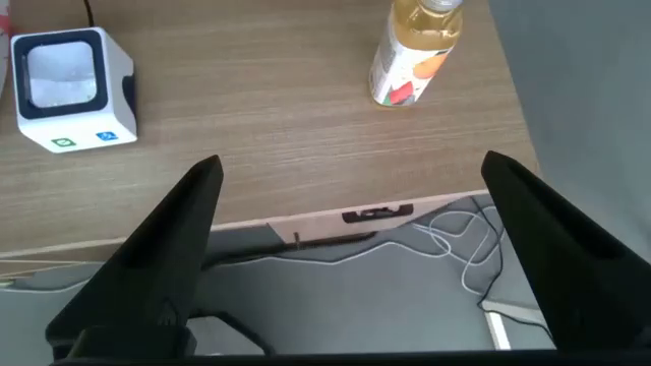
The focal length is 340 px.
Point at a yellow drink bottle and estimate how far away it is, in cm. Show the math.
Location: (412, 51)
Opposite edges: (380, 39), (444, 60)
Span in the image = sqrt((444 - 380)**2 + (60 - 39)**2) = 67 px
Real span ~ 6.7 cm
Depth = focal length * real span / span in the image = 340 * 6.7 / 67 = 34.0 cm
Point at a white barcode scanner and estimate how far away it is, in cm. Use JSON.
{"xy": [69, 89], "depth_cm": 34.1}
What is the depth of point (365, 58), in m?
0.44
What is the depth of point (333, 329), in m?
1.05
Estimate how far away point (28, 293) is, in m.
0.98
